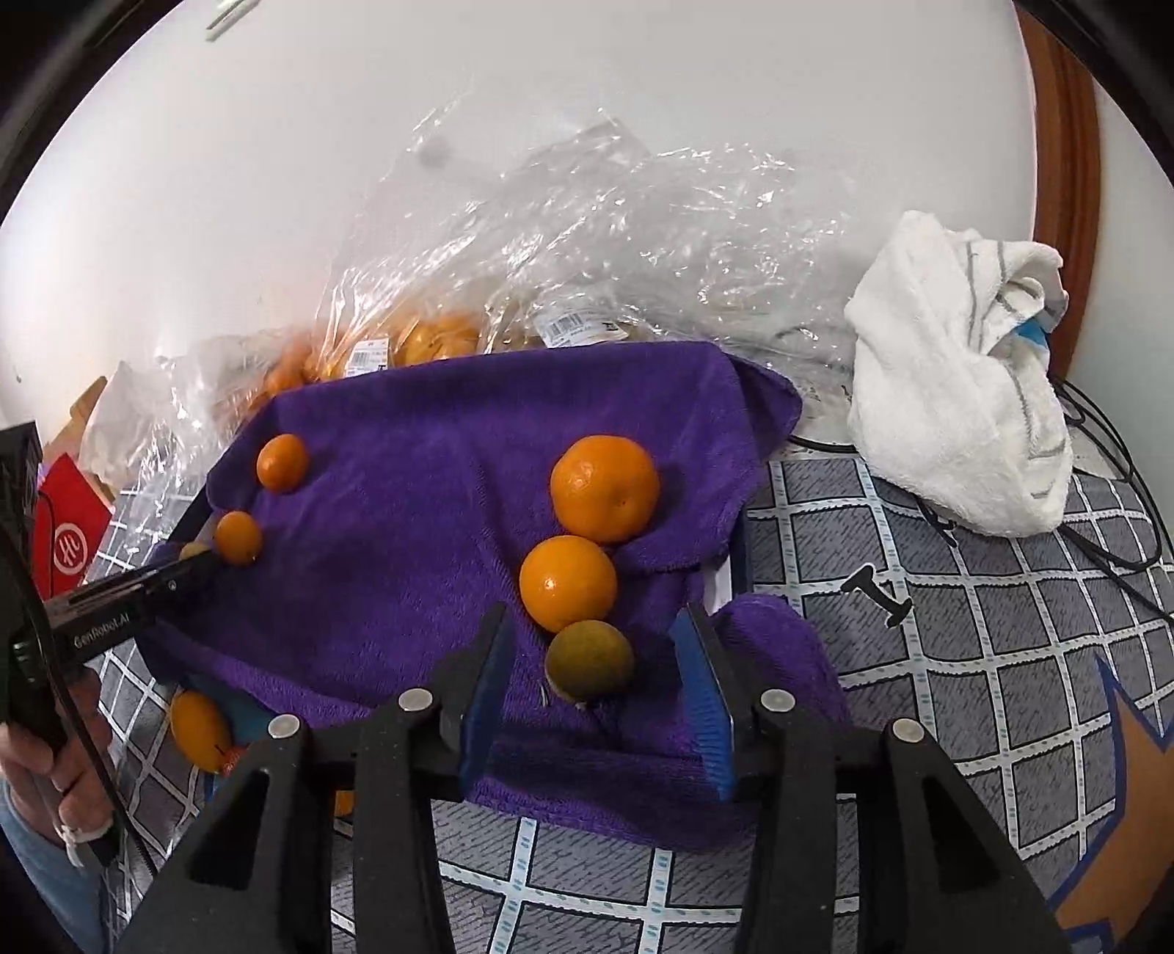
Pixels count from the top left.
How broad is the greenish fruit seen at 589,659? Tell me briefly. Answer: Best guess: 2.7 cm.
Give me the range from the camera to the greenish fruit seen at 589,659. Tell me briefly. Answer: About 12.7 cm from the camera.
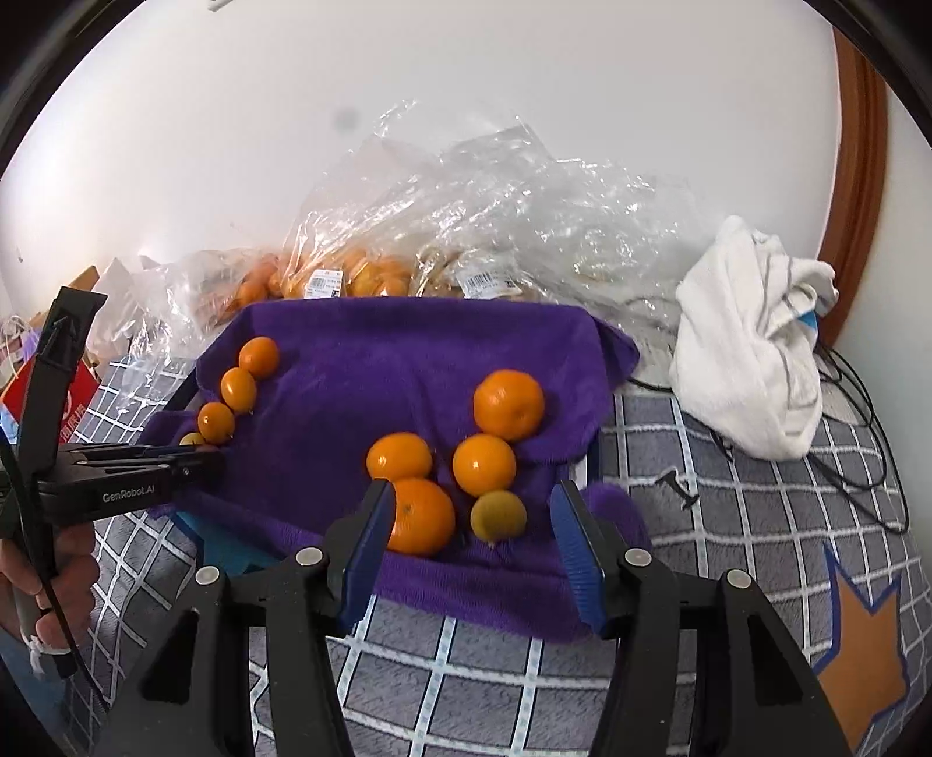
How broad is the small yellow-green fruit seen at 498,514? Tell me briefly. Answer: Best guess: 2.7 cm.
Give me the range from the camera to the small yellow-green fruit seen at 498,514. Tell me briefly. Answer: About 16.3 cm from the camera.
